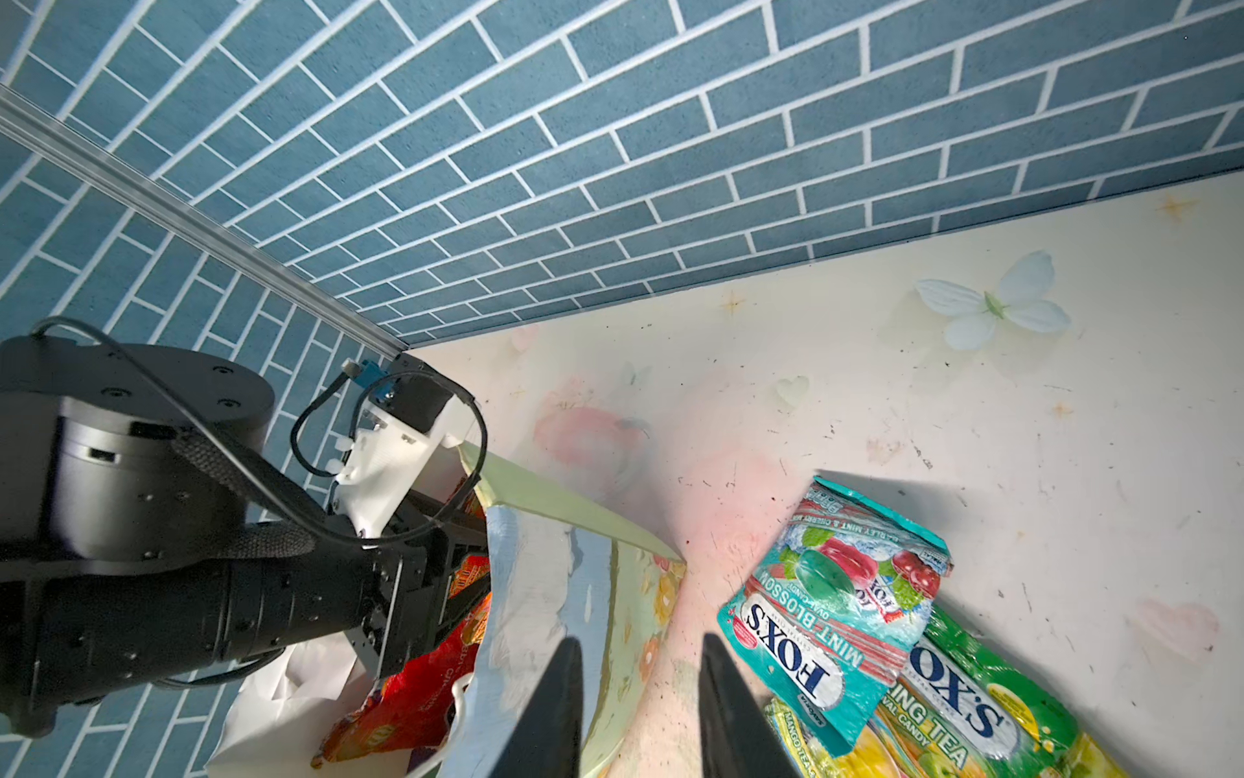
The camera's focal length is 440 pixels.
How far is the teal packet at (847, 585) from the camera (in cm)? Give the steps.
Actual size: about 16.2 cm
Edges: (776, 695), (895, 512)
Size in the image = sqrt((895 - 776)^2 + (695 - 512)^2) = 218 px
Distance from the camera = focal length * actual size / size in the image = 440 * 16.2 / 218 = 32.7 cm
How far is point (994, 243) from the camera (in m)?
0.427
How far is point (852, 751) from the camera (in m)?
0.301
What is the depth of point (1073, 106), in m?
0.340
